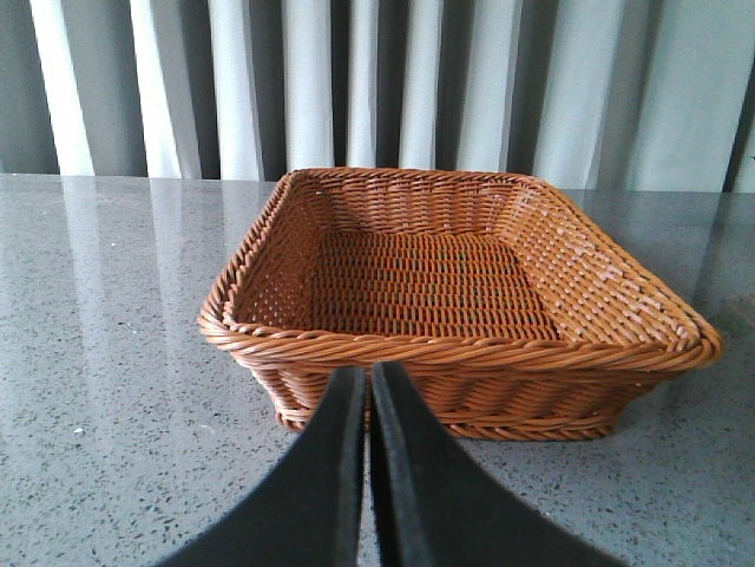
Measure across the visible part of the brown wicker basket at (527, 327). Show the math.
True span ≈ 23.9 cm
Opposite edges: (210, 295), (697, 314)
Span in the image = sqrt((697 - 210)^2 + (314 - 295)^2) = 487 px
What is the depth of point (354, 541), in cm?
7.6
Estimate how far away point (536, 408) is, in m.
0.280
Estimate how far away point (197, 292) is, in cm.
44.4
